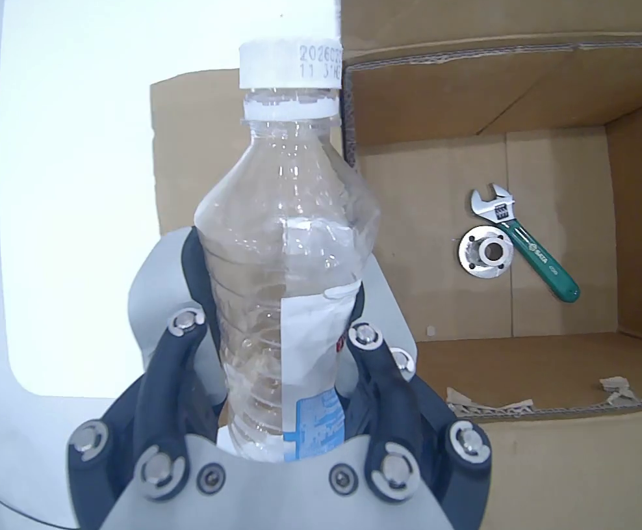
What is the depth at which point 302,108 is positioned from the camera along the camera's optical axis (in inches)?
3.45

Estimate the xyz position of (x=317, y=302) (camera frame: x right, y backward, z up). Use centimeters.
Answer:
(-0.1, -9.9, -1.2)

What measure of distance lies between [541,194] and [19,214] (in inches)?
24.39

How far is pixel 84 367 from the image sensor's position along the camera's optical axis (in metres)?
0.356

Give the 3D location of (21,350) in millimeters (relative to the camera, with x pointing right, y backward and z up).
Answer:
(-396, -352, -115)

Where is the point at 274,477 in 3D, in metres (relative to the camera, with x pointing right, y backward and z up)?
(-0.009, -0.057, -0.040)

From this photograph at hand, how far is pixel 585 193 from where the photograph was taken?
33.7 centimetres

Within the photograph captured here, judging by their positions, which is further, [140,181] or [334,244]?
[140,181]

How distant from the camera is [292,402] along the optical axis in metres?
0.124

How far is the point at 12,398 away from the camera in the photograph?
36.32 inches

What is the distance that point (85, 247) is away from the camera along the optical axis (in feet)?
1.150

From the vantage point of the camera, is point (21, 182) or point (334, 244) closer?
point (334, 244)

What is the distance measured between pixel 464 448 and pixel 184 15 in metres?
0.482

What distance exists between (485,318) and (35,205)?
553mm

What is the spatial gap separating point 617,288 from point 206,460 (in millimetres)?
432

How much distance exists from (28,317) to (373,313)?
472 millimetres

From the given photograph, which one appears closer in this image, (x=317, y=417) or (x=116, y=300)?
(x=317, y=417)

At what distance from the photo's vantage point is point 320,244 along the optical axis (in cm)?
9.2

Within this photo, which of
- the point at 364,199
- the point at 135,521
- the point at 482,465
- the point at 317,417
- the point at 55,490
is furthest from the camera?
the point at 55,490

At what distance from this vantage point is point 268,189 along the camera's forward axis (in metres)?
0.091

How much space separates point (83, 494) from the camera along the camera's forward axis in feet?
0.194

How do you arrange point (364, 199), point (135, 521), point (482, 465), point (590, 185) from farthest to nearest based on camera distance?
point (590, 185), point (364, 199), point (482, 465), point (135, 521)

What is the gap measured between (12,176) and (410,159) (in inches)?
19.63
